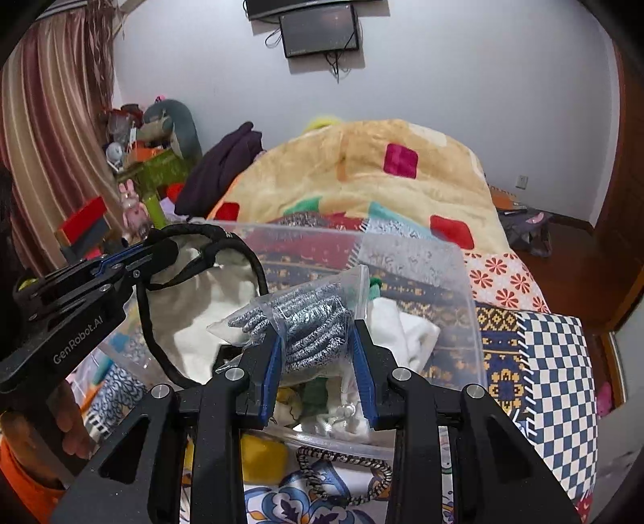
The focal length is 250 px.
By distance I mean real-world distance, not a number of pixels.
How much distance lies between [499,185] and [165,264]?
5.799 feet

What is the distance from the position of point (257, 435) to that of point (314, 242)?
0.707 ft

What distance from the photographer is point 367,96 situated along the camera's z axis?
1122mm

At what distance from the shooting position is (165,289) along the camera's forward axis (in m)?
0.149

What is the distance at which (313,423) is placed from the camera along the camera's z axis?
147 millimetres

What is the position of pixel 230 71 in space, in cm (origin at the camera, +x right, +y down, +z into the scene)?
(-52.5, -120.9, 112.2)

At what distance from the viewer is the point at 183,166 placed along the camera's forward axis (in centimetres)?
145.5

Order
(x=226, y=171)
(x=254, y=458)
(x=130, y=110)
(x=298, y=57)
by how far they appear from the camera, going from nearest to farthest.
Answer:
(x=254, y=458) → (x=226, y=171) → (x=298, y=57) → (x=130, y=110)

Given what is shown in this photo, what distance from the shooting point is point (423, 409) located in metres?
0.060

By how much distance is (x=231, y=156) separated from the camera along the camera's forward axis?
29.47 inches

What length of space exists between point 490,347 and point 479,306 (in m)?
0.046

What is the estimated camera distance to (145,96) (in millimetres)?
1249

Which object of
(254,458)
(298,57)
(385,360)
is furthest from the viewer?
(298,57)

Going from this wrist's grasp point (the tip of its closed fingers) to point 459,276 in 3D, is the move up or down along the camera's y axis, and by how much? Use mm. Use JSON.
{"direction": "up", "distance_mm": 30}

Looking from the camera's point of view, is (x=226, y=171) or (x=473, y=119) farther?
(x=473, y=119)

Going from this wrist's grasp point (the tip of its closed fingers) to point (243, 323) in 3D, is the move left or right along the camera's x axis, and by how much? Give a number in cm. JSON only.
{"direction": "left", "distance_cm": 4.1}

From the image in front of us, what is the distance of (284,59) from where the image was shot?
41.00 inches

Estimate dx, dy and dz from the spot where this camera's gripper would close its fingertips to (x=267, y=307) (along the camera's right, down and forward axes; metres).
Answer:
(-0.027, -0.015, 0.001)

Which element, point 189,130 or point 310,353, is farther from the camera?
point 189,130

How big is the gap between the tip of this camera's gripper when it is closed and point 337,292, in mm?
26

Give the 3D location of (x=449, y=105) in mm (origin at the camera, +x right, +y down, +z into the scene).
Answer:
(745, -899, 1011)

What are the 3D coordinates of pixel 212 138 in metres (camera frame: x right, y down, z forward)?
(-0.726, -0.912, 1.480)

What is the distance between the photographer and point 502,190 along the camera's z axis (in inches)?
44.89

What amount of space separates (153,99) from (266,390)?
2166 mm

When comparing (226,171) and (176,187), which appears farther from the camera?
(176,187)

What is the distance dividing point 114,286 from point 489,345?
292 mm

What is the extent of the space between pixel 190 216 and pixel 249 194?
30.3 centimetres
